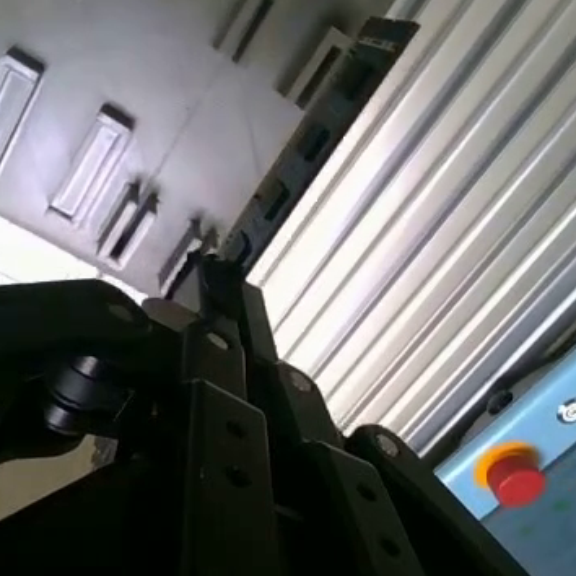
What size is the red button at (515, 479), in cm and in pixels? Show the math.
Real size ≈ 3.0 cm
Edge pixels: (504, 458), (529, 503)
Size in pixels = sqrt((529 - 504)^2 + (503 - 458)^2) = 51 px
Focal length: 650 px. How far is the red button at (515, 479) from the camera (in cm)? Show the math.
Distance from the camera = focal length * real size / size in pixels = 650 * 3.0 / 51 = 38.2 cm
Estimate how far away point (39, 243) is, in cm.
33.8
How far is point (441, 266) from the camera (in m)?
0.357
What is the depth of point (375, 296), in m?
0.365
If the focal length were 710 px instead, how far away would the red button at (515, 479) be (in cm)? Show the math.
Distance from the camera = focal length * real size / size in pixels = 710 * 3.0 / 51 = 41.8 cm
